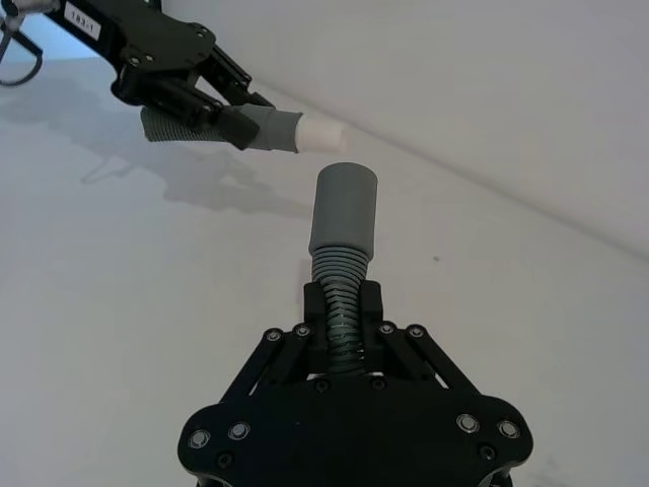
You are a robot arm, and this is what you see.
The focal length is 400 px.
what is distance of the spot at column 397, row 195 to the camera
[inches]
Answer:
16.0 in.
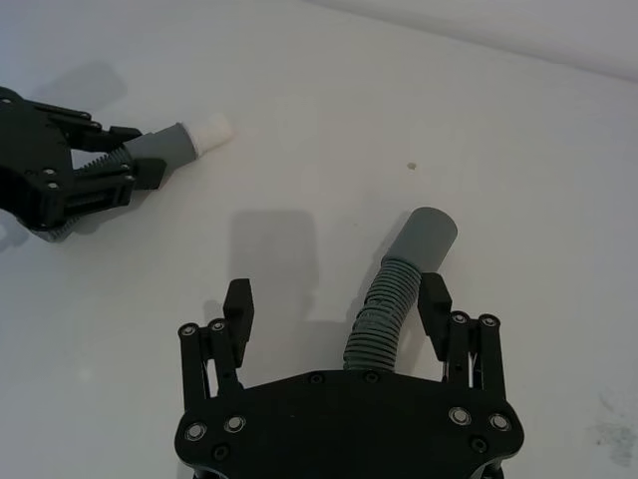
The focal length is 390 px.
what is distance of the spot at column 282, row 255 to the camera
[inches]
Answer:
9.2 in.
